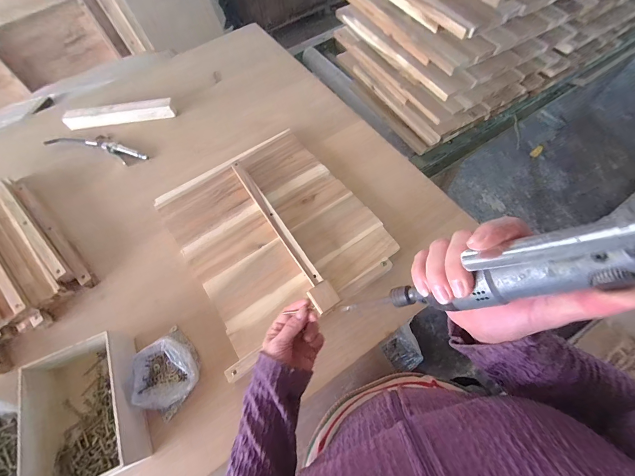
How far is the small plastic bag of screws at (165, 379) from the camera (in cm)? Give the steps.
Opposite edges: (171, 328), (171, 418)
Actual size ≈ 14.5 cm
Size in pixels = 418 − 328 = 90 px
Focal length ≈ 290 px
Depth = focal length × actual size ÷ size in pixels = 290 × 14.5 ÷ 90 = 46.7 cm
